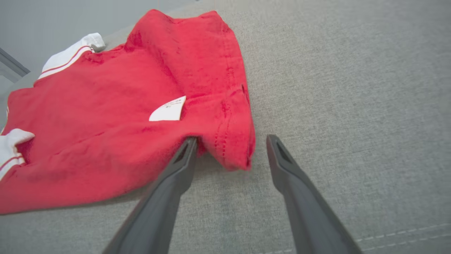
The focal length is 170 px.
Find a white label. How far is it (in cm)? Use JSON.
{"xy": [168, 112], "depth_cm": 16.0}
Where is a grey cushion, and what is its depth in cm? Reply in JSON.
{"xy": [346, 57], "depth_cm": 15.7}
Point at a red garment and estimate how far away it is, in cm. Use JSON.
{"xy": [99, 151], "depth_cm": 15.4}
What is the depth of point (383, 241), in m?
0.102
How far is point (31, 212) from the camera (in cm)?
17.6
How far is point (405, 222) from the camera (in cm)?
10.2
